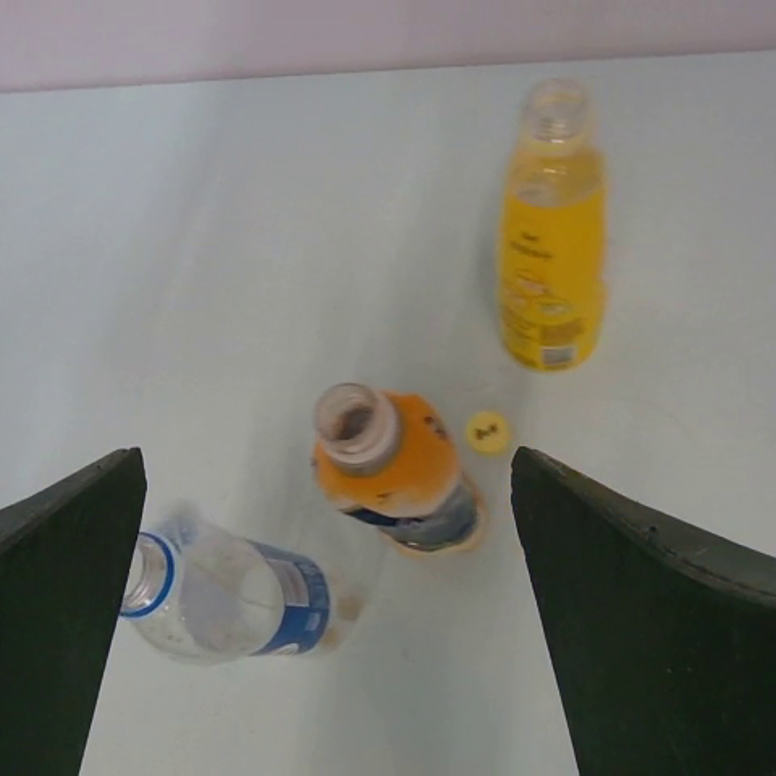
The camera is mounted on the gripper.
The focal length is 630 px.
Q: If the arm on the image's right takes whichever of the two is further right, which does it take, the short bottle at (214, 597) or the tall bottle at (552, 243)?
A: The tall bottle
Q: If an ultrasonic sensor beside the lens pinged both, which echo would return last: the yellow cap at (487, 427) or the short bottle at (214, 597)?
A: The yellow cap
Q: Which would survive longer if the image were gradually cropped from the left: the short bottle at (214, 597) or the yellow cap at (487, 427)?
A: The yellow cap
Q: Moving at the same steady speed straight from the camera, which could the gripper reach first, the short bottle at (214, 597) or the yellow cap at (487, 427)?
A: The short bottle
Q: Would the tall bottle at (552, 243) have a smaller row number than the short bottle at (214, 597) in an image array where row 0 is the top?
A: Yes
